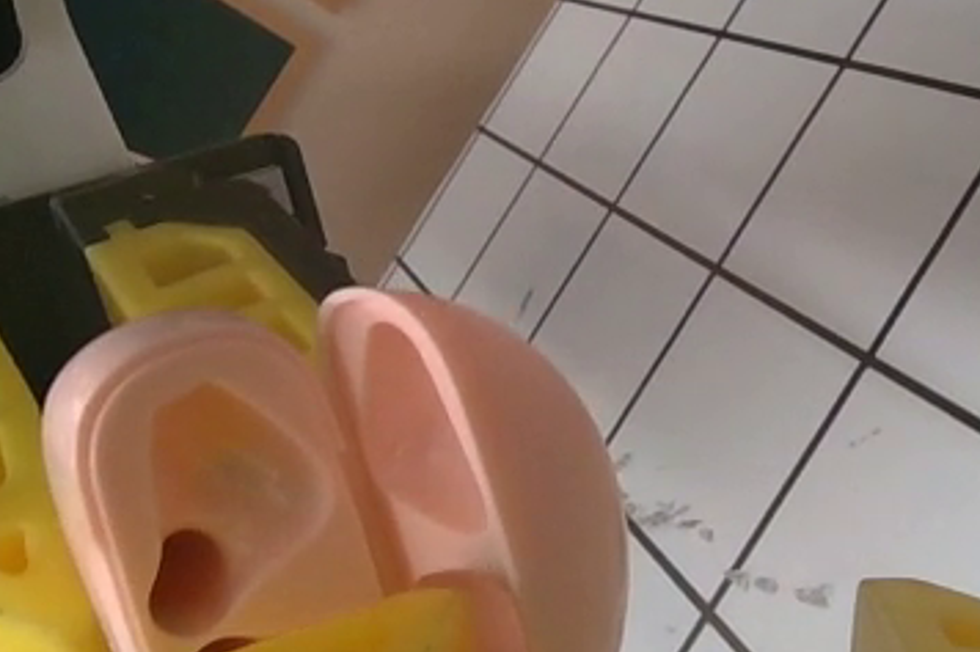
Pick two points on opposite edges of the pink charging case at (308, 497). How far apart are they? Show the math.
Real size ≈ 5.1 cm
Edge pixels: (44, 419), (627, 592)
Apparent size = √((627 − 44)² + (592 − 419)²) = 608 px
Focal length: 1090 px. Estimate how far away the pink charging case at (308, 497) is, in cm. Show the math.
Depth = focal length × real size / apparent size = 1090 × 5.1 / 608 = 9.1 cm
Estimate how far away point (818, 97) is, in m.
0.450
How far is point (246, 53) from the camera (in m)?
0.697
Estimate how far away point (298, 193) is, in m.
0.186
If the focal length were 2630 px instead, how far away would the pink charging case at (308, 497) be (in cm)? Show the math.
Depth = focal length × real size / apparent size = 2630 × 5.1 / 608 = 22.1 cm
